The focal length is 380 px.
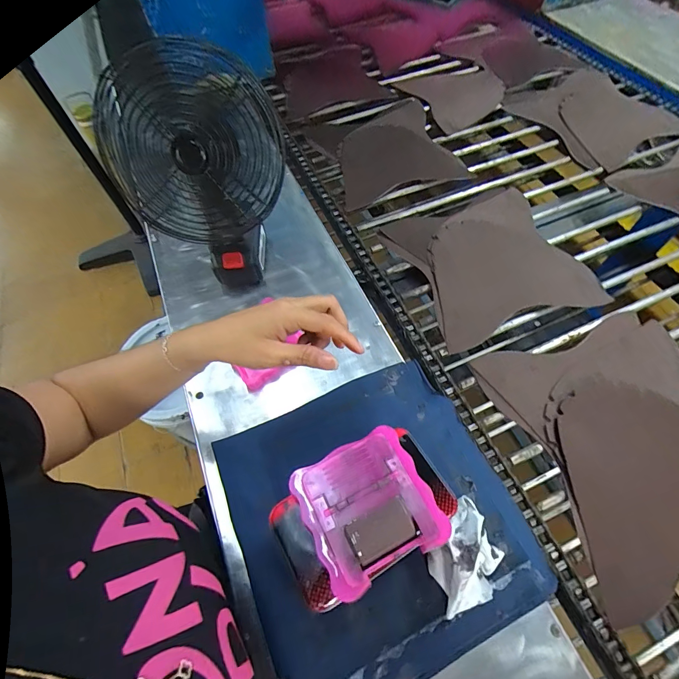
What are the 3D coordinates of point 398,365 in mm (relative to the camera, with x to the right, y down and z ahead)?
(81, 36, 515)

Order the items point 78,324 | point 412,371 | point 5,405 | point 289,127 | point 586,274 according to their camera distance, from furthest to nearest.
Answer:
1. point 78,324
2. point 289,127
3. point 586,274
4. point 412,371
5. point 5,405

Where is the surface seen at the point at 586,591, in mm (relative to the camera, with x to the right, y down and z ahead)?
(266, 271, 405)

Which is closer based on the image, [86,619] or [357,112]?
[86,619]

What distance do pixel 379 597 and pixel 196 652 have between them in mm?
216

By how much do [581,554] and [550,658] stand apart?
110mm

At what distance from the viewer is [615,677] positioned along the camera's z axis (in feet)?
1.219

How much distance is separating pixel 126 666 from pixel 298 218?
2.071 feet

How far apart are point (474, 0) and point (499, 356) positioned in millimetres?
946

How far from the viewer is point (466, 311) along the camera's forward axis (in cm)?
59.9

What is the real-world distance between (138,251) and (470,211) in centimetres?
144.7

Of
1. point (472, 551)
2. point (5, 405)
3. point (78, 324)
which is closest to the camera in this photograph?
point (5, 405)

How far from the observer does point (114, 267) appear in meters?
1.622

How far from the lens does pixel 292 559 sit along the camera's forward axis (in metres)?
0.334

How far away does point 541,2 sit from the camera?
1034 mm

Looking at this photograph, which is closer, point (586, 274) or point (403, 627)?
point (403, 627)

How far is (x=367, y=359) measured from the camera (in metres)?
0.540

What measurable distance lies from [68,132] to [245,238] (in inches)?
43.09

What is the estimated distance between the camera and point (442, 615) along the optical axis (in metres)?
0.378

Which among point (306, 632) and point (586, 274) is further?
point (586, 274)

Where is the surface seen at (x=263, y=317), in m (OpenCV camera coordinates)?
(-0.065, -0.019, 0.320)

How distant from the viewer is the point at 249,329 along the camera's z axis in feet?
1.038

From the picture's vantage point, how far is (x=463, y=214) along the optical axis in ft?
2.209
